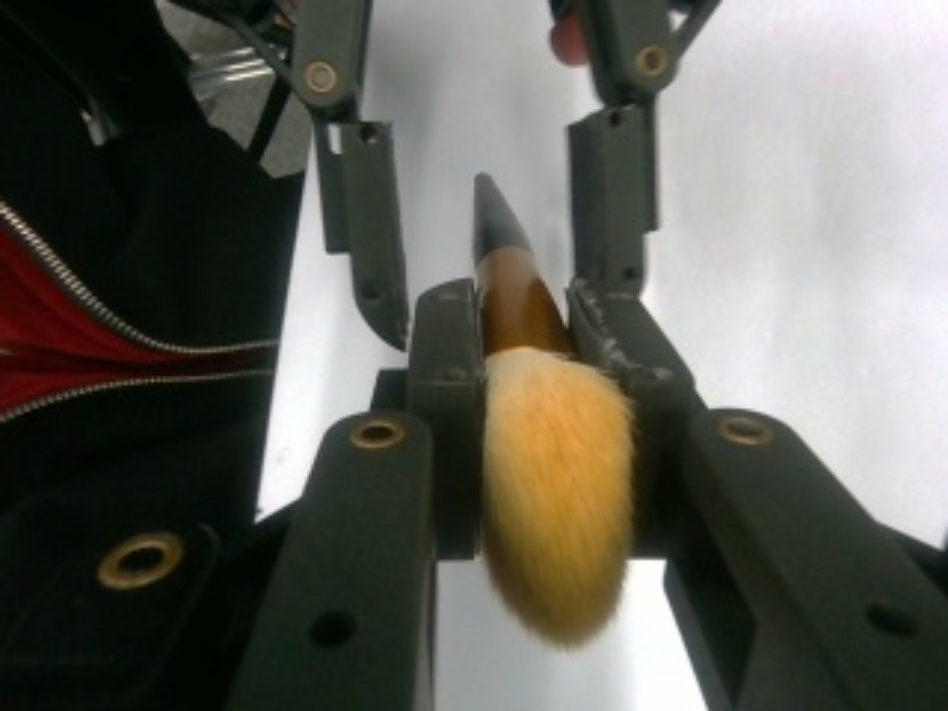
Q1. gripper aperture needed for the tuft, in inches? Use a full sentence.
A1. Measured across, the tuft comes to 0.7 inches.

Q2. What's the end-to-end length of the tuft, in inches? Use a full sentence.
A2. The span of the tuft along its longest direction is 1.4 inches.

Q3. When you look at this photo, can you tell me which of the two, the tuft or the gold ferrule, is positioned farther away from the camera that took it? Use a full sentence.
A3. In terms of distance to the camera, between the tuft and the gold ferrule the larger belongs to the gold ferrule.

